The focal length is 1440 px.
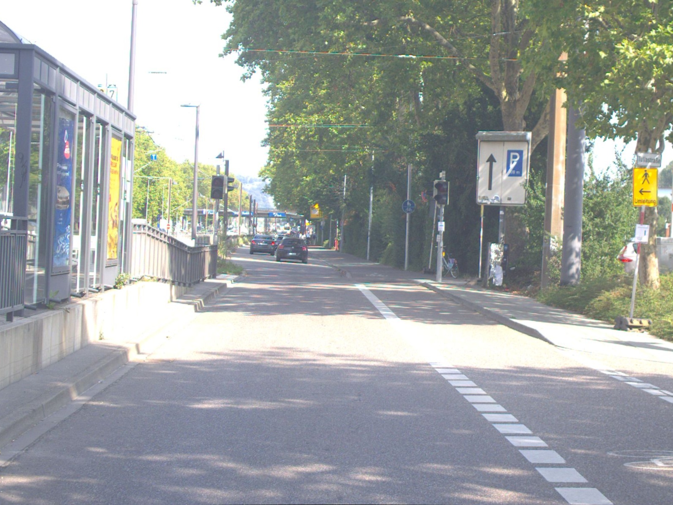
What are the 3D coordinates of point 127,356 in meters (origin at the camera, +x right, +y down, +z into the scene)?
(-2.30, 1.13, 15.86)

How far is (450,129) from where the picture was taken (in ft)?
163

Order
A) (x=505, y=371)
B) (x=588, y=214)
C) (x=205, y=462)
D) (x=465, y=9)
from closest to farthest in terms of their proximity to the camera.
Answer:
(x=205, y=462), (x=505, y=371), (x=588, y=214), (x=465, y=9)

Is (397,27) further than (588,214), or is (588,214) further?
(397,27)

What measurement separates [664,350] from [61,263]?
8.32m

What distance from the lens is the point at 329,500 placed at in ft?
25.9

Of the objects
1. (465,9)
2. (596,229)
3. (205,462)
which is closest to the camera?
(205,462)

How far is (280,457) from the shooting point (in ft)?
30.5

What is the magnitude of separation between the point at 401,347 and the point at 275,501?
34.6 ft

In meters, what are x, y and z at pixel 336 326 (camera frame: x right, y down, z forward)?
(0.00, 1.11, 21.92)

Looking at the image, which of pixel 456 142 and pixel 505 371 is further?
pixel 456 142

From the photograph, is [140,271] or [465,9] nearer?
[140,271]

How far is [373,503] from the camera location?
7902 millimetres

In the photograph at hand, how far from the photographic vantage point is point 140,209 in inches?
858

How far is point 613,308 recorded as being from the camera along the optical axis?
27.4 meters

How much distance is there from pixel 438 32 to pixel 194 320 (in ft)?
85.9

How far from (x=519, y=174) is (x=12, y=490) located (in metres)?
32.4

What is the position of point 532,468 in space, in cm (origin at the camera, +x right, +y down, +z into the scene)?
(123, 135, 908)

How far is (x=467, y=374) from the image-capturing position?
14869 mm

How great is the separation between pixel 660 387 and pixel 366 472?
5.90 meters

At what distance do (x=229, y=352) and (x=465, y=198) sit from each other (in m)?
34.9

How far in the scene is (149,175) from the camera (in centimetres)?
2205

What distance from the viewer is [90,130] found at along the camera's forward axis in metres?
16.4
